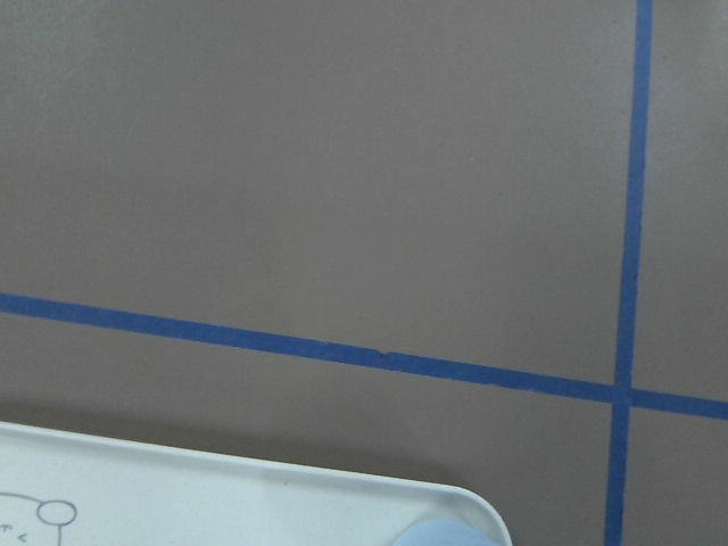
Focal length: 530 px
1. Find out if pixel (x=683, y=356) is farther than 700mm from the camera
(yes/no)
no
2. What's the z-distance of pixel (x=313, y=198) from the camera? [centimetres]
Estimated at 29.8cm.
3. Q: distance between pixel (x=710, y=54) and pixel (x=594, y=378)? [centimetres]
I get 21.8cm.
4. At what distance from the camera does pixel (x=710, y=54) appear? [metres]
Close to 0.328m.
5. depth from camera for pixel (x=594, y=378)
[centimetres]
It's 29.2cm away.
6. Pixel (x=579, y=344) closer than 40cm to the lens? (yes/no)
yes
